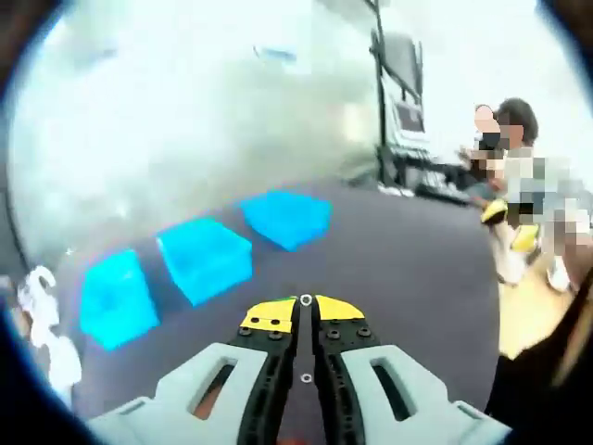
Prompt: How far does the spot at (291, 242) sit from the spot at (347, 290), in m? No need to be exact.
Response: That's roughly 0.13 m.

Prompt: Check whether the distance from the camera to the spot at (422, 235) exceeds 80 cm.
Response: No.

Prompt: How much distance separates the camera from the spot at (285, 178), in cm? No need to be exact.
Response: The camera is 77 cm from the spot at (285, 178).

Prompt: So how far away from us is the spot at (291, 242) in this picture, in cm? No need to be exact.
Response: 34 cm from the camera.

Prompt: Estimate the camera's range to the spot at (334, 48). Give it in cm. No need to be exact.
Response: 77 cm.

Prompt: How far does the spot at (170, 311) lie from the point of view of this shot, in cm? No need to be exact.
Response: About 20 cm.

